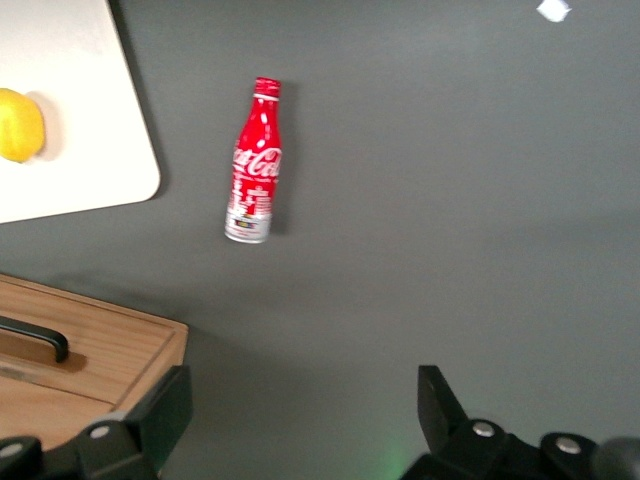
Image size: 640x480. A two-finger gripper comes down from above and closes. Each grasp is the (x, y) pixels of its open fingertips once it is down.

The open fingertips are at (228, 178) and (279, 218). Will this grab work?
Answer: Yes

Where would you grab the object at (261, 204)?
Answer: [[229, 155], [289, 167]]

